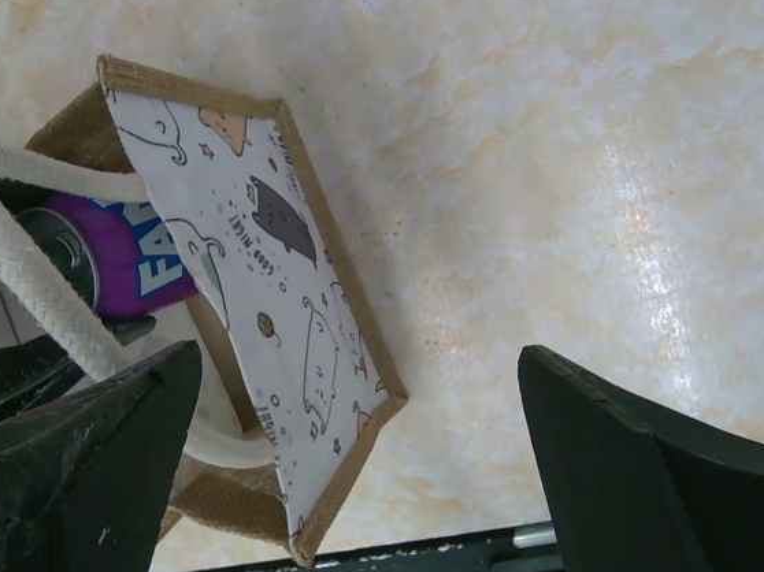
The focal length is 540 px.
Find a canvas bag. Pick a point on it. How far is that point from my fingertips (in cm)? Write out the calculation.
Where the fingertips would meet: pixel (360, 353), depth ~ 14.9 cm
Canvas bag: pixel (104, 129), depth ~ 22.1 cm
Forward = object depth - fingertip depth = 22.1 - 14.9 = 7.2 cm
Right of the fingertips ~ -10.8 cm
Down from the fingertips ~ -8.3 cm
Distance = sqrt(forward**2 + right**2 + down**2) = sqrt(7.2**2 + (-10.8)**2 + (-8.3)**2) = 15.4 cm
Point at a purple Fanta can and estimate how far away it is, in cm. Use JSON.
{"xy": [141, 275], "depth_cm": 23.1}
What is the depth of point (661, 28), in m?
0.290
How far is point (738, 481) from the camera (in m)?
0.063
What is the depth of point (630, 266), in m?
0.317
